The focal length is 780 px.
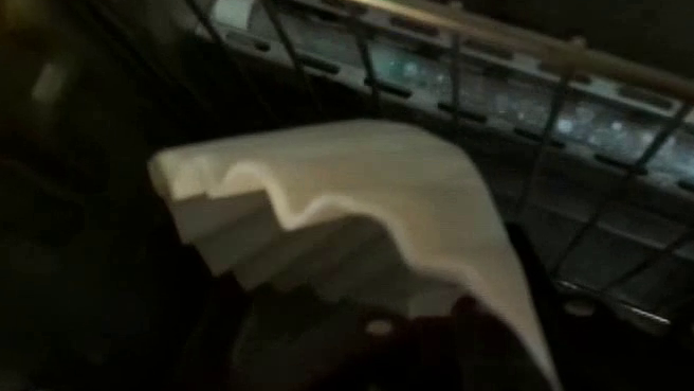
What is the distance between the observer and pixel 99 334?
0.243 m

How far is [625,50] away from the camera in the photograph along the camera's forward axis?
20.5 cm

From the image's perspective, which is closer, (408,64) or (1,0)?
(1,0)

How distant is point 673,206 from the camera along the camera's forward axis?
222 millimetres

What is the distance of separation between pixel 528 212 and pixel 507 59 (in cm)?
6.8

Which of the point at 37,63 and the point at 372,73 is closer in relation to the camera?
the point at 37,63

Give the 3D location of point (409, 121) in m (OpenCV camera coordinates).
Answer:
(0.019, -0.023, 0.240)

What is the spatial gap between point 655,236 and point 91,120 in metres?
0.173

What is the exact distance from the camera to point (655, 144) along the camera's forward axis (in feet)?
0.681

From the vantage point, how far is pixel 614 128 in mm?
216

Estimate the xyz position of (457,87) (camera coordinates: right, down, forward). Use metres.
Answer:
(0.032, -0.031, 0.223)

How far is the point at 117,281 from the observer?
0.242 m

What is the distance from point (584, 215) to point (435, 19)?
14.6 centimetres

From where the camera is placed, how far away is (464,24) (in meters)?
0.126

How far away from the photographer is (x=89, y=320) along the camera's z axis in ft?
0.769

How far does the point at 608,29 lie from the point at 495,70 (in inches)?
1.36

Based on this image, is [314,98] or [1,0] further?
[314,98]
